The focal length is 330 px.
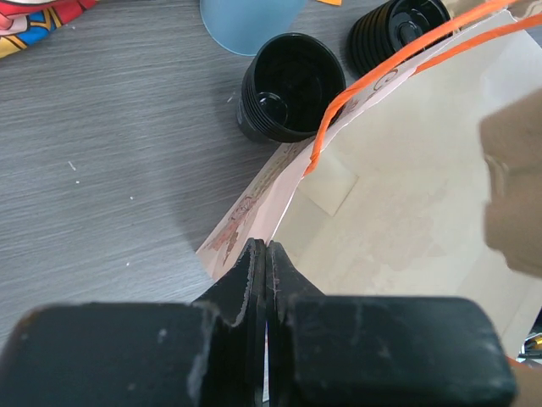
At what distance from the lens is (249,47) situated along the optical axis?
38.3 cm

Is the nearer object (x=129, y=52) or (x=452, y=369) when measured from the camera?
(x=452, y=369)

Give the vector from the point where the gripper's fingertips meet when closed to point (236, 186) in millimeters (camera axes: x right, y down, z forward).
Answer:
(-39, -41, 251)

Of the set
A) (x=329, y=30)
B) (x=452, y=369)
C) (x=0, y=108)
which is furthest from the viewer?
(x=329, y=30)

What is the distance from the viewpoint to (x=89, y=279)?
1.162ft

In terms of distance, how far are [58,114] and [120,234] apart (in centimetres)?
14.0

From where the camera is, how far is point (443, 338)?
3.2 centimetres

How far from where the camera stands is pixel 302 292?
8.5 cm

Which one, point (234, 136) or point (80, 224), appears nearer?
point (80, 224)

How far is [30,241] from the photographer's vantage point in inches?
13.26

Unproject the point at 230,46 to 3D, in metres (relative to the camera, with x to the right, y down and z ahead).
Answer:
(-0.048, -0.185, 0.386)

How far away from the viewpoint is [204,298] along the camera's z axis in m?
0.08

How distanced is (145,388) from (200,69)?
403mm

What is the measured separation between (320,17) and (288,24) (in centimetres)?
9.8

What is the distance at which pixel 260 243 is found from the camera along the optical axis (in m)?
0.14

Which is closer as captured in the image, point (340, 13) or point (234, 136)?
point (234, 136)

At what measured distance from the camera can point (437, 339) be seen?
32mm

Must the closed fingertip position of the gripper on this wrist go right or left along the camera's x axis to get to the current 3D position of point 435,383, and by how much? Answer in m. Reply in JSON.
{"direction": "right", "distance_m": 0.018}

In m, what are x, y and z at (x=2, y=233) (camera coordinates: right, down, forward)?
(-0.270, 0.028, 0.330)

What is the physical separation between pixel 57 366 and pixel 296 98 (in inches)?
14.12

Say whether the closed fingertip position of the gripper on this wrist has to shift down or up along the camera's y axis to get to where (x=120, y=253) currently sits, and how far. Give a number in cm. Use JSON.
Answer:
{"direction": "down", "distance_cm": 3.5}

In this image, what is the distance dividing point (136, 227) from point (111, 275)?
5.8 centimetres

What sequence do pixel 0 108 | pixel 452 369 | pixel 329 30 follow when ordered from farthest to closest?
pixel 329 30 → pixel 0 108 → pixel 452 369

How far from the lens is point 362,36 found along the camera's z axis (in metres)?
0.40

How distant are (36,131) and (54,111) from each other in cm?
2.7

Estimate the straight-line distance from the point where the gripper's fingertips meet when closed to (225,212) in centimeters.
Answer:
25.4

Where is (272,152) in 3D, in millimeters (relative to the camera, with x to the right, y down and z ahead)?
(1, -66, 414)
